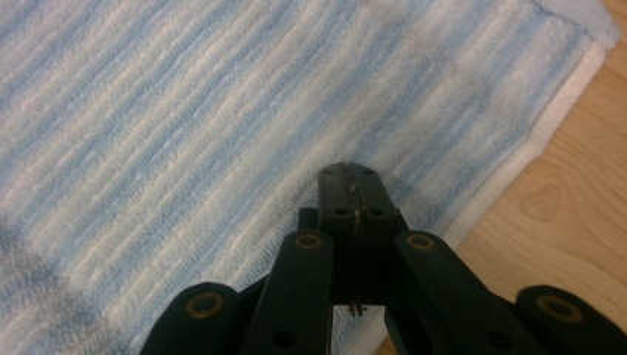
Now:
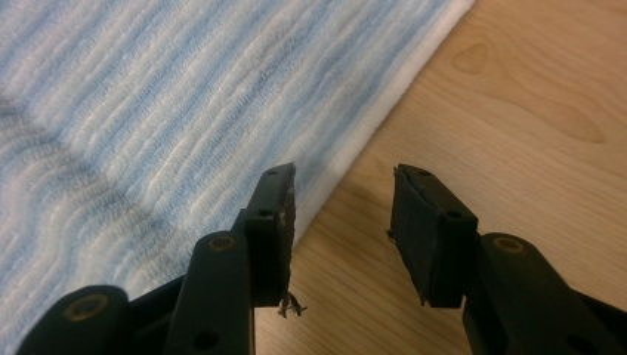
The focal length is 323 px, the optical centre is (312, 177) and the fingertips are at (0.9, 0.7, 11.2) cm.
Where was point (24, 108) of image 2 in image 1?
[17, 232]
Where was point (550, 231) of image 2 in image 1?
out of view
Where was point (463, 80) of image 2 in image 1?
[531, 229]
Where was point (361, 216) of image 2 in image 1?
out of view
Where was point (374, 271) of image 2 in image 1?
out of view
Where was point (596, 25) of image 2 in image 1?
out of view
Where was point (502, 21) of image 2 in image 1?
[579, 161]
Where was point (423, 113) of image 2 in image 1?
[485, 264]
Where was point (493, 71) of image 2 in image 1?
[566, 220]
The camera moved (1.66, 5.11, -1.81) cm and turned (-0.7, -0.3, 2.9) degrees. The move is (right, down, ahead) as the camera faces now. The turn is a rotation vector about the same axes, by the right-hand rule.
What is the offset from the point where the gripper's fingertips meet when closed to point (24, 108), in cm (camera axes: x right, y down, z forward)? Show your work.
In image 1: (17, 232)
Lens distortion: small
With the camera's turn undone = (17, 232) rotated by (0.7, 0.3, -2.9) degrees = (24, 242)
Shift in y = 242 - 108 = 134 px
Pixels from centre = 242 - 177 = 65 px
Depth = (focal length × move down - pixels from centre × move ahead) / shift = (323 × 5.11 - 65 × (-1.81)) / 134 = (1650.53 - (-117.65)) / 134 = 1768.18 / 134 = 13.2 cm
Right of the camera = (x - centre x) × depth / focal length = (24 - 312) × 13.2 / 323 = -11.8 cm
Down from the camera = (y - centre y) × depth / focal length = (108 - 177) × 13.2 / 323 = -2.8 cm
Offset = (right, down, depth) - fingertips = (-11.8, -2.8, 13.2) - (0.9, 0.7, 11.2) = (-12.7, -3.5, 2.0) cm
Would the fingertips close on that exact spot? no
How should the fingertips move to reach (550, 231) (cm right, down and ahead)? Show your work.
In image 1: out of view, so can't triangulate
Estimated depth ≈ 12.0 cm
Right of the camera = (x - centre x) × depth / focal length = (550 - 312) × 12.0 / 323 = 8.8 cm
Down from the camera = (y - centre y) × depth / focal length = (231 - 177) × 12.0 / 323 = 2.0 cm
Offset = (right, down, depth) - fingertips = (8.8, 2.0, 12.0) - (0.9, 0.7, 11.2) = (7.9, 1.3, 0.8) cm
Would the fingertips close on that exact spot? no
